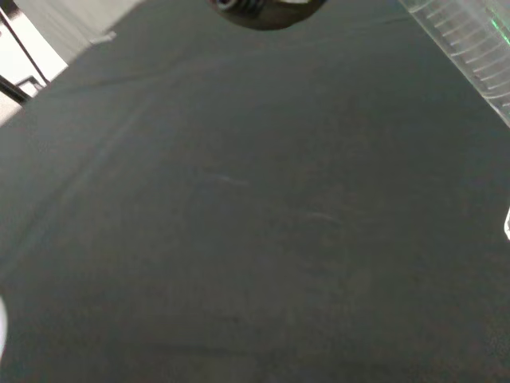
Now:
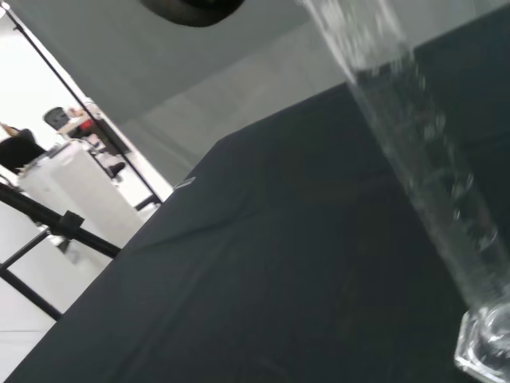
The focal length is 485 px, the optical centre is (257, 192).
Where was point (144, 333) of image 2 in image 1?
[78, 163]
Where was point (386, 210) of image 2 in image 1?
[340, 62]
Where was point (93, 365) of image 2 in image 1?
[17, 190]
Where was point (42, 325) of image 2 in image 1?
out of view
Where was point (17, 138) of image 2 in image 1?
out of view
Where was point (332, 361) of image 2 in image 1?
[294, 174]
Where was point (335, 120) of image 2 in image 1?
out of view
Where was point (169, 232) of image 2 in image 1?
[91, 80]
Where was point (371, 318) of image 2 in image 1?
[330, 143]
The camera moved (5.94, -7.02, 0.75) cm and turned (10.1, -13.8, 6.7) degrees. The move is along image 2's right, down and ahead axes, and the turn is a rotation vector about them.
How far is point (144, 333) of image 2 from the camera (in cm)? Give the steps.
Same point in image 1: (78, 163)
Lens distortion: small
With the camera's turn undone = (78, 163) rotated by (-10.1, 13.8, -6.7) degrees = (204, 262)
Shift in y = 262 − 333 = -71 px
Pixels from centre = 262 − 192 = 70 px
Depth = (focal length × move down − pixels from centre × move ahead) / shift = (485 × (-7.02) − 70 × 0.75) / (-71) = (-3404.7 − 52.5) / (-71) = -3457.2 / (-71) = 48.7 cm
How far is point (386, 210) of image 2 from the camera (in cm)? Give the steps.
Same point in image 1: (340, 62)
Lens distortion: small
With the camera's turn undone = (340, 62) rotated by (-10.1, 13.8, -6.7) degrees = (451, 129)
Shift in y = 129 − 210 = -81 px
Pixels from centre = 129 − 192 = -63 px
Depth = (focal length × move down − pixels from centre × move ahead) / shift = (485 × (-7.02) − (-63) × 0.75) / (-81) = (-3404.7 − (-47.25)) / (-81) = -3357.45 / (-81) = 41.4 cm
